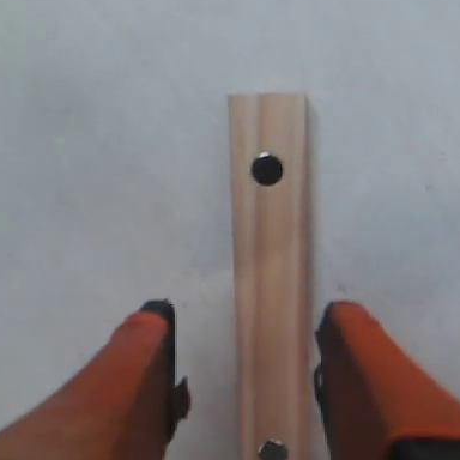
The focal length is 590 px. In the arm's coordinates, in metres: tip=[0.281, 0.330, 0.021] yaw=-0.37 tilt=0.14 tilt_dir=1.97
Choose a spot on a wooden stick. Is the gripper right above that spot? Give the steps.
Wooden stick: pixel (268, 122)
Spot straight below the gripper: (260, 294)
Gap right in the picture ≈ 0.001 m
Gap up in the picture ≈ 0.041 m
Picture right, in the arm's axes = (cos(yaw), sin(yaw)) = (cos(-0.37), sin(-0.37)) = (0.932, -0.362)
Picture up, in the arm's axes = (-sin(yaw), cos(yaw)) = (0.362, 0.932)
Move = gap right × picture right + gap up × picture up = 0.001 × (0.932, -0.362) + 0.041 × (0.362, 0.932) = (0.016, 0.038) m
Target = tip + move = (0.281, 0.330) + (0.016, 0.038) = (0.297, 0.368) m
Length of the move = √(0.016² + 0.038²) = 0.041 m
Lined up (within 0.02 m)? 0.041 ≥ 0.02, so no
